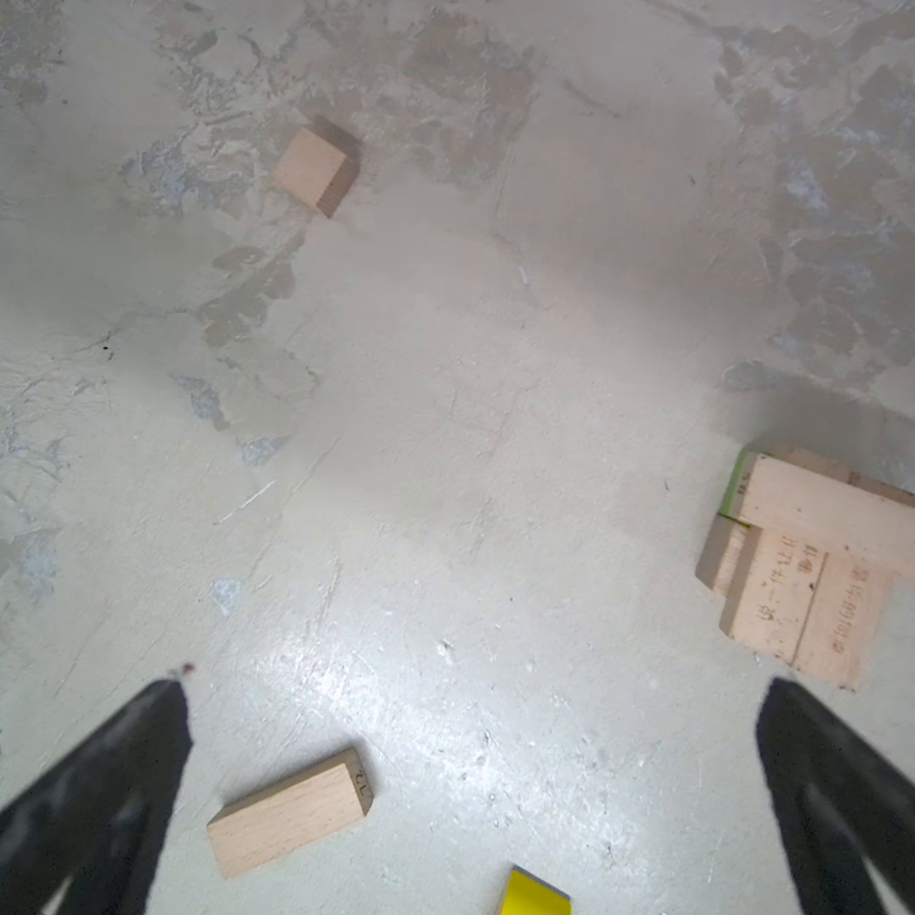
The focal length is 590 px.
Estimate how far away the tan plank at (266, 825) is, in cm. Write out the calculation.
Actual size ≈ 7.9 cm
Edges: (213, 851), (366, 779)
Size in pixels = sqrt((366 - 213)^2 + (851 - 779)^2) = 169 px
Distance from the camera = focal length * actual size / size in pixels = 590 * 7.9 / 169 = 27.6 cm
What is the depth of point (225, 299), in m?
0.317
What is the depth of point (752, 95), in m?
0.289
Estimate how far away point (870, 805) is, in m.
0.071
